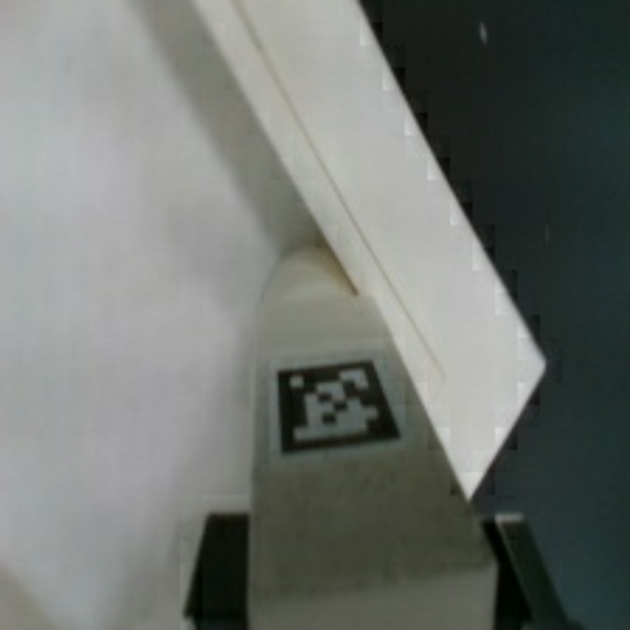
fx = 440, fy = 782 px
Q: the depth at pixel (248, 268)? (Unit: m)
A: About 0.141 metres.
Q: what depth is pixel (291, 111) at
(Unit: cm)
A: Depth: 10.9 centimetres.
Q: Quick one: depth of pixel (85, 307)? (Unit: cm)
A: Maybe 14.0 centimetres.
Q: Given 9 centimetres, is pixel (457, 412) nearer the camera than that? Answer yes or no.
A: no
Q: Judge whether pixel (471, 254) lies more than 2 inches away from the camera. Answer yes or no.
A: yes
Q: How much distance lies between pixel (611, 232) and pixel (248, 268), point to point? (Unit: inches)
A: Roughly 4.8 inches in a straight line.
